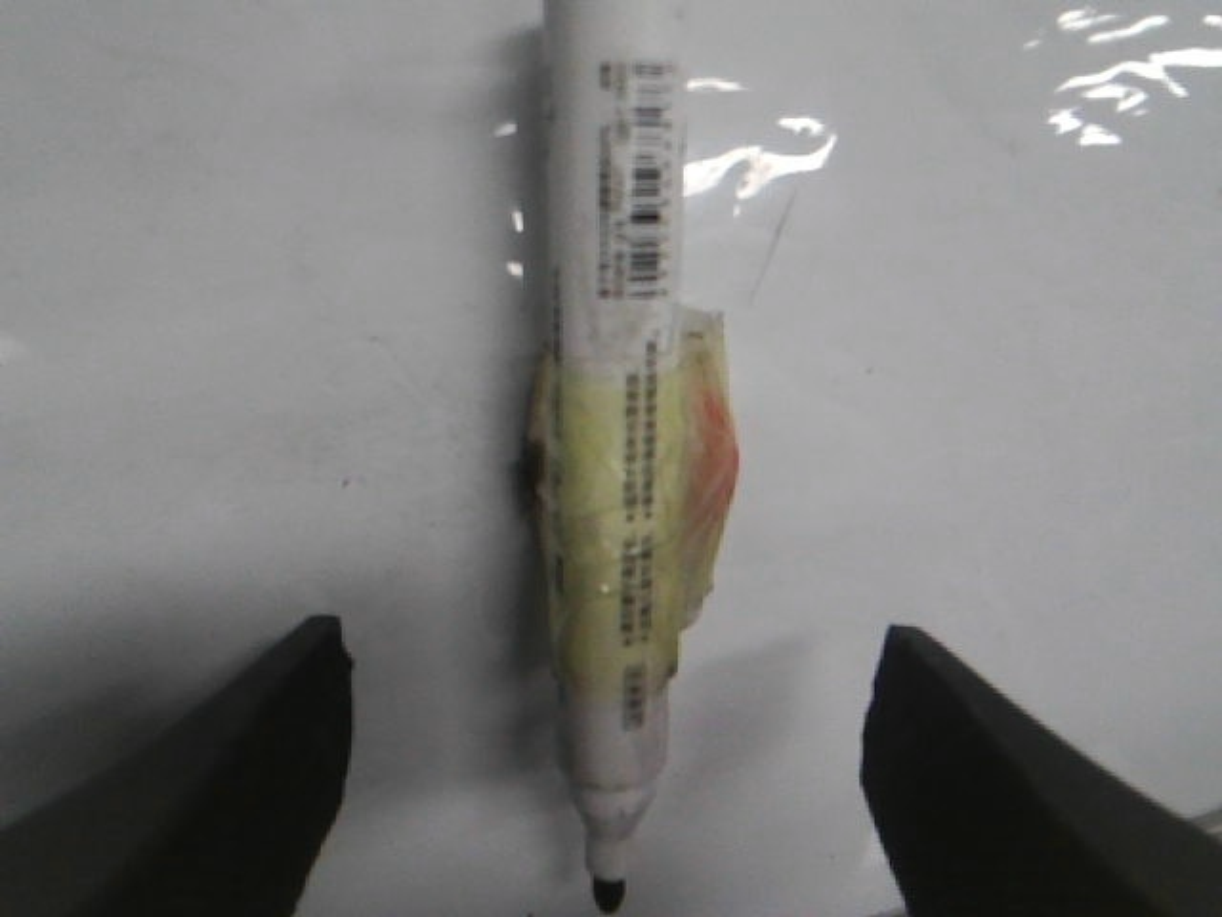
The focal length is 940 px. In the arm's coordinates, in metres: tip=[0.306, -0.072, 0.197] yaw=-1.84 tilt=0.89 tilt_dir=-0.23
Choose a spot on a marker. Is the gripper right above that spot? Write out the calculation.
Marker: pixel (634, 430)
Where the gripper would land: (609, 690)
Gap right in the image ≈ 0.003 m
Gap up in the image ≈ 0.024 m
Image right, in the arm's axes = (cos(yaw), sin(yaw)) = (cos(-1.84), sin(-1.84)) = (-0.266, -0.964)
Image up, in the arm's axes = (-sin(yaw), cos(yaw)) = (0.964, -0.266)
Move = gap right * image right + gap up * image up = 0.003 * (-0.266, -0.964) + 0.024 * (0.964, -0.266) = (0.022, -0.009) m
Goal = tip + move = (0.306, -0.072) + (0.022, -0.009) = (0.328, -0.081) m
Distance to move = sqrt(0.022^2 + (-0.009)^2) = 0.024 m
Lined up (within 0.02 m)? 0.024 >= 0.02, so no
